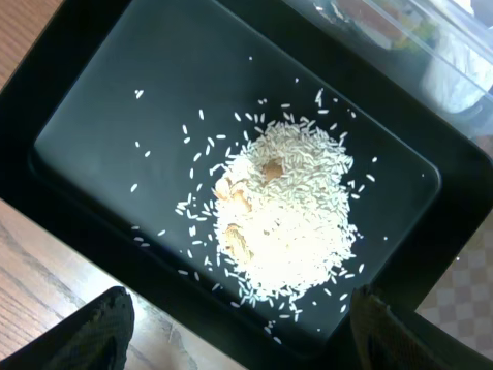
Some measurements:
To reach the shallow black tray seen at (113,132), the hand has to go left.
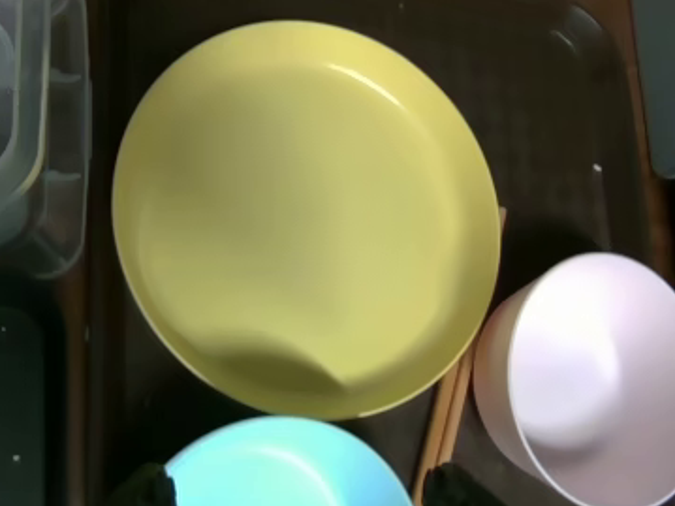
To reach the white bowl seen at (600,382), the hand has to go right.
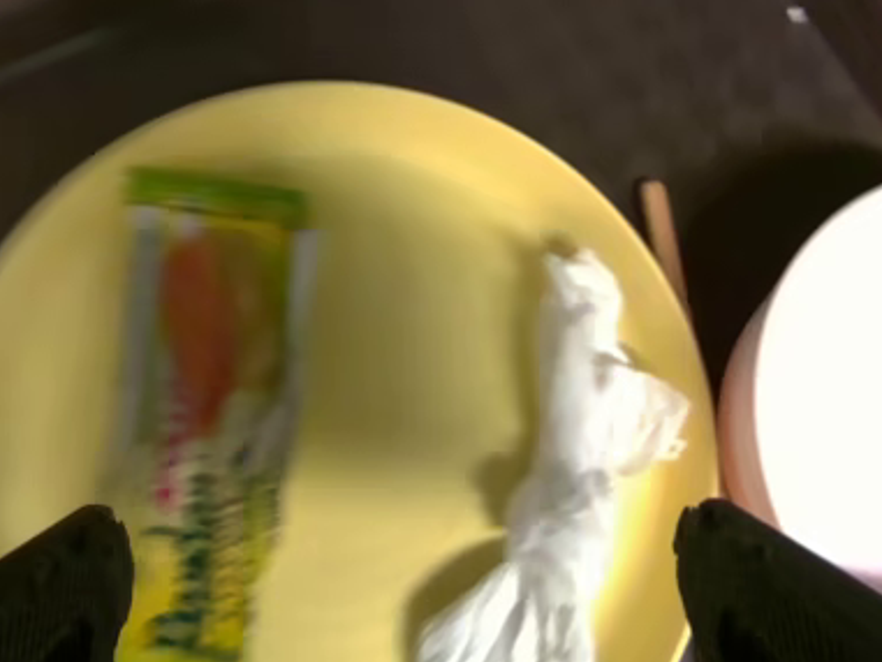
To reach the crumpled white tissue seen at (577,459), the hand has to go right.
